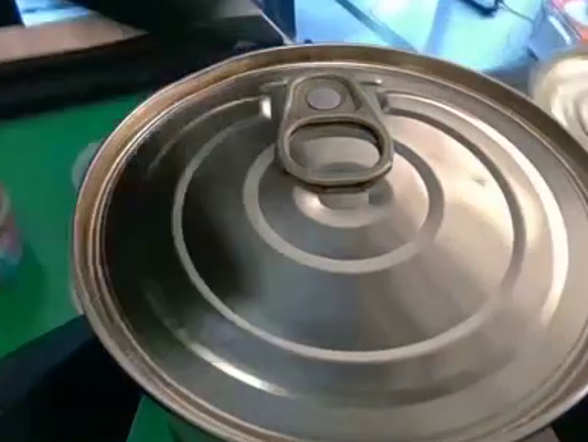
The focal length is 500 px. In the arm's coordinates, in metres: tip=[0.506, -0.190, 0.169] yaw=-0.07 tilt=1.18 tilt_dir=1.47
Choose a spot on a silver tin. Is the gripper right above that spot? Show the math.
Silver tin: at (355, 278)
Going straight down, the gripper lands at: (341, 309)
Error right in the picture: about -0.003 m
Error up in the picture: about -0.017 m, ignoring height (the point only appears above the landing spot because of the viewpoint)
Picture right, in the arm's axes = (cos(yaw), sin(yaw)) = (cos(-0.07), sin(-0.07)) = (0.998, -0.070)
Picture up, in the arm's axes = (-sin(yaw), cos(yaw)) = (0.070, 0.998)
Move = error right * picture right + error up * picture up = -0.003 * (0.998, -0.070) + (-0.017) * (0.070, 0.998) = (-0.004, -0.017) m
New position = tip + move = (0.506, -0.190) + (-0.004, -0.017) = (0.502, -0.207) m
Distance to move = sqrt((-0.004)^2 + (-0.017)^2) = 0.017 m
Lined up (within 0.02 m)? 0.017 < 0.02, so yes
